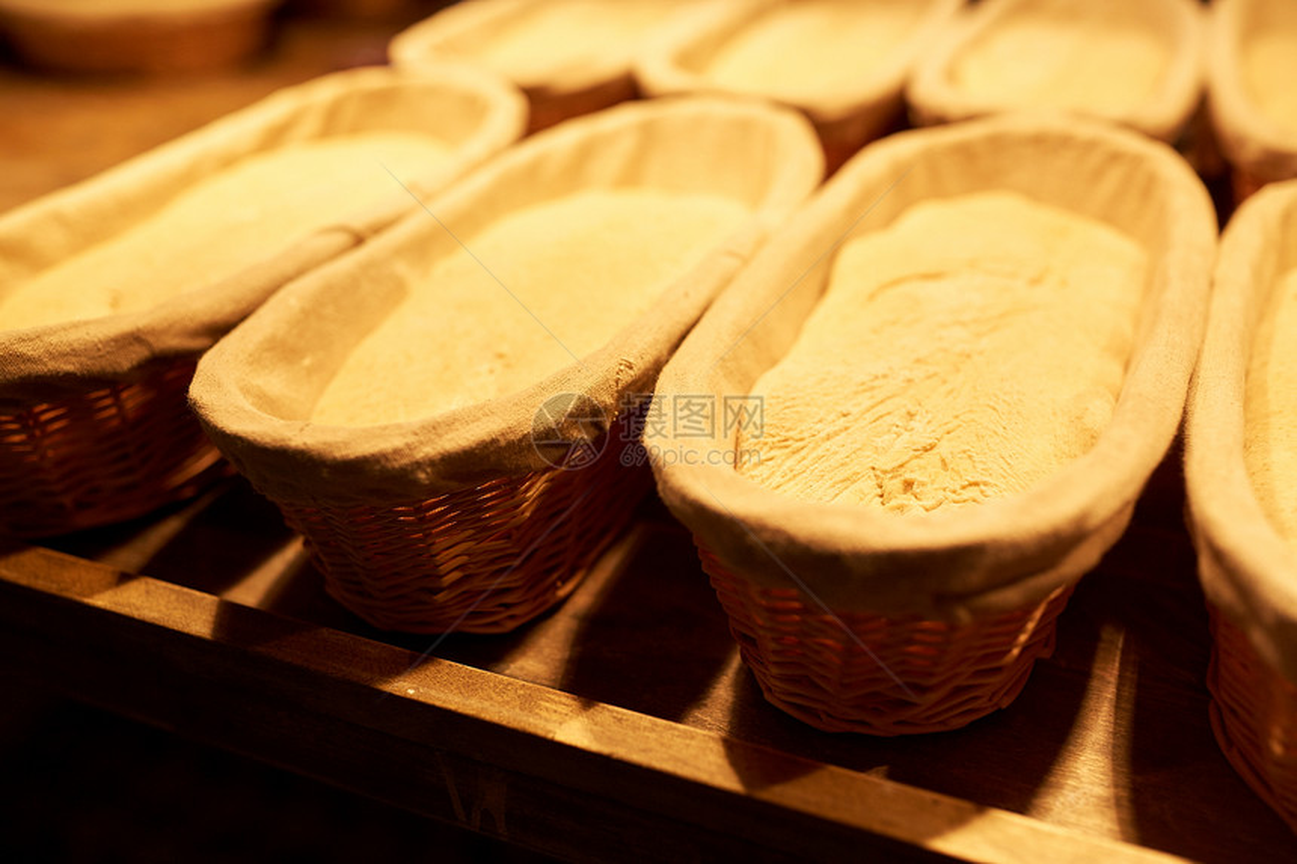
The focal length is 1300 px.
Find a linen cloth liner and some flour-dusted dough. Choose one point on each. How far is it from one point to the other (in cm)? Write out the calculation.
Linen cloth liner: pixel (376, 281), depth: about 48.4 cm
Flour-dusted dough: pixel (525, 300), depth: about 47.7 cm
Offset in the image plane: about 5.7 cm
Depth offset = 48.4 - 47.7 = 0.7 cm
Straight-line distance = sqrt(offset in the image plane^2 + depth offset^2) = sqrt(5.7^2 + 0.7^2) = 5.7 cm
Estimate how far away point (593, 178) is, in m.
0.583
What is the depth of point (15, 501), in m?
0.471
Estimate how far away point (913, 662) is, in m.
0.358
